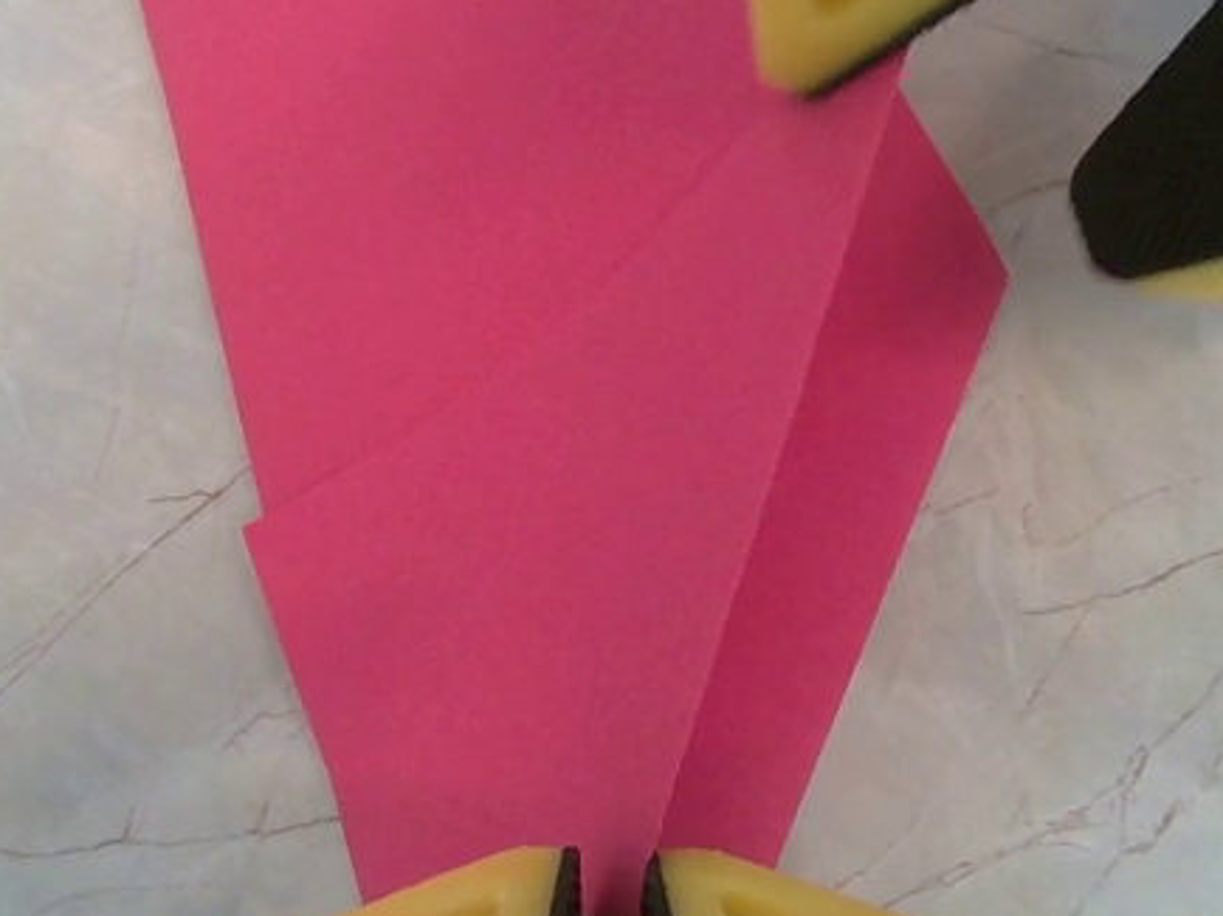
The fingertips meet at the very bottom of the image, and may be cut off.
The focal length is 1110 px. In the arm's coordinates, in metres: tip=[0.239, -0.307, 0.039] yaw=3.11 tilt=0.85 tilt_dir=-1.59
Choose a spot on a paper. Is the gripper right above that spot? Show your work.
Paper: at (607, 328)
Going straight down, the gripper lands at: (611, 909)
Offset right in the image ≈ 0.000 m
Offset up in the image ≈ 0.062 m
Image right, in the arm's axes = (cos(yaw), sin(yaw)) = (cos(3.11), sin(3.11)) = (-1.000, 0.032)
Image up, in the arm's axes = (-sin(yaw), cos(yaw)) = (-0.032, -1.000)
Move = offset right · image right + offset up · image up = 0.000 · (-1.000, 0.032) + 0.062 · (-0.032, -1.000) = (-0.002, -0.062) m
Target = tip + move = (0.239, -0.307) + (-0.002, -0.062) = (0.237, -0.369) m
Length of the move = √((-0.002)² + (-0.062)²) = 0.062 m
Lined up (within 0.02 m)? 0.062 ≥ 0.02, so no
